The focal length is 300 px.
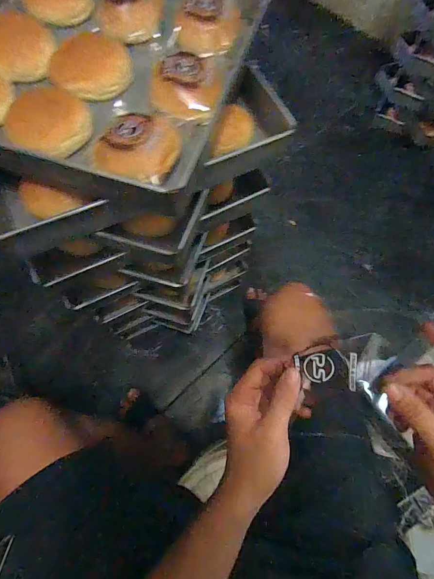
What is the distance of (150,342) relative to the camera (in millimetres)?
915

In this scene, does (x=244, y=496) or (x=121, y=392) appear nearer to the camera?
(x=244, y=496)

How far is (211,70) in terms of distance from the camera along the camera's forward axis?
36.9 centimetres

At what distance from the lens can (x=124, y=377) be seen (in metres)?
0.876

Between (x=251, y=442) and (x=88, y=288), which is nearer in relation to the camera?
(x=251, y=442)

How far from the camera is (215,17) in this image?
16.05 inches

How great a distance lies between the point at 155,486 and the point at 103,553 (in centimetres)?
16.5

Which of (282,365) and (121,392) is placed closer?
(282,365)

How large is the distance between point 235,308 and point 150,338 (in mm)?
278

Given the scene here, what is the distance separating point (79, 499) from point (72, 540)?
77 mm

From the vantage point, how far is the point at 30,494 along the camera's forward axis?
67.7 centimetres

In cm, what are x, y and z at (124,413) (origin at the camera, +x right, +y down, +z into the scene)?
(-25.5, 34.4, 86.0)

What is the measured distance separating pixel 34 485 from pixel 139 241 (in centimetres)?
61.8

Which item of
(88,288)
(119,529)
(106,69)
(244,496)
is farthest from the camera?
(119,529)

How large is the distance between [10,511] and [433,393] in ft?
2.582

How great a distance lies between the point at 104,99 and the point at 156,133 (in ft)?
0.393

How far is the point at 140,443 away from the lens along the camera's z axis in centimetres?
86.0

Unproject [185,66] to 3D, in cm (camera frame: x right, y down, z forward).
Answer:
(-4.0, -28.1, 36.7)

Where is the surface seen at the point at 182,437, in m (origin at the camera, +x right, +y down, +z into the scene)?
(-0.097, 0.427, 0.891)

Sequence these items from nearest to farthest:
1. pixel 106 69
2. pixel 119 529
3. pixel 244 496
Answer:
pixel 244 496
pixel 106 69
pixel 119 529

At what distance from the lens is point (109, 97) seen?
1.287ft

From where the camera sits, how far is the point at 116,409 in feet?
2.786

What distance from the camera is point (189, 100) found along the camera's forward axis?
367mm
